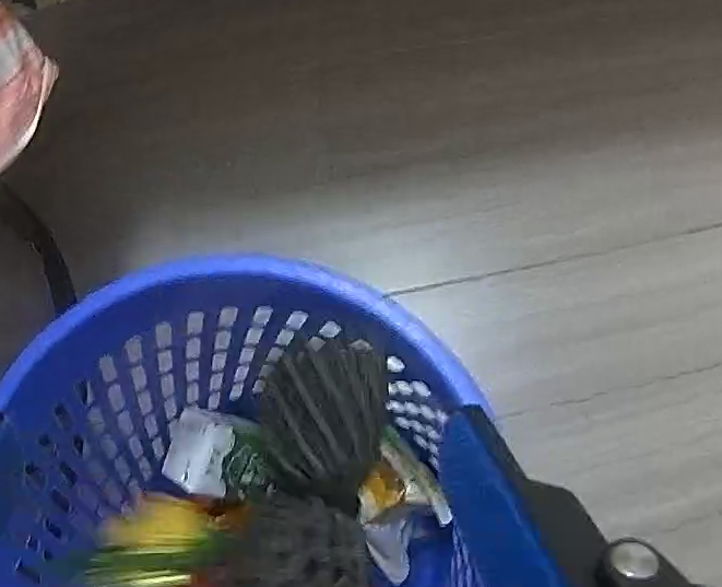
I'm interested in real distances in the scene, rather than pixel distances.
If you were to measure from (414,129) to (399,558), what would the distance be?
0.373m

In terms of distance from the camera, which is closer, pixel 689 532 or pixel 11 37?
pixel 11 37

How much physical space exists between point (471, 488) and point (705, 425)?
464 mm

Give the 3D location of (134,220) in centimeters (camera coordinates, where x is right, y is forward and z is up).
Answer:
(-21.0, 60.1, 6.8)

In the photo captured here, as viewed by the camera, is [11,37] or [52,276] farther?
[52,276]

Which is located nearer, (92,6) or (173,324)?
(173,324)

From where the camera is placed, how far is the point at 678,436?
48.3cm

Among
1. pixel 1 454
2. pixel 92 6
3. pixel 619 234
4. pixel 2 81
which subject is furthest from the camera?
pixel 92 6

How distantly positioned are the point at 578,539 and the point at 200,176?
573 mm

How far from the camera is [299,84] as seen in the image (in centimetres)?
63.3

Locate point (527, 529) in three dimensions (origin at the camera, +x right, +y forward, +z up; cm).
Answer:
(2.4, 8.6, -3.2)

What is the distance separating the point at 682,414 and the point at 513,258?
19.1cm

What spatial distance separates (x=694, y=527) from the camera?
457mm

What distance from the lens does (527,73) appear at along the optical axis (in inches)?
23.94

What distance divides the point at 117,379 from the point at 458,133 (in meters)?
0.383

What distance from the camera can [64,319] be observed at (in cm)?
29.3

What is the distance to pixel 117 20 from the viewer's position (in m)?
0.699

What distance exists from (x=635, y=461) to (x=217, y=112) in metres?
0.493

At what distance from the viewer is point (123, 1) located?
71.0cm

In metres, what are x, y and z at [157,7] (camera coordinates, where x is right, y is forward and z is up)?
(-0.224, 0.697, 0.330)

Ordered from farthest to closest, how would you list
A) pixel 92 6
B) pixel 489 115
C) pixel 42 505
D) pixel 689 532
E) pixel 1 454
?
1. pixel 92 6
2. pixel 489 115
3. pixel 689 532
4. pixel 42 505
5. pixel 1 454

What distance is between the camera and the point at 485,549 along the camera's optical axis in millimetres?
98

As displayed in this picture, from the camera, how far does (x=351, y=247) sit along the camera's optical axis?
56.8 cm
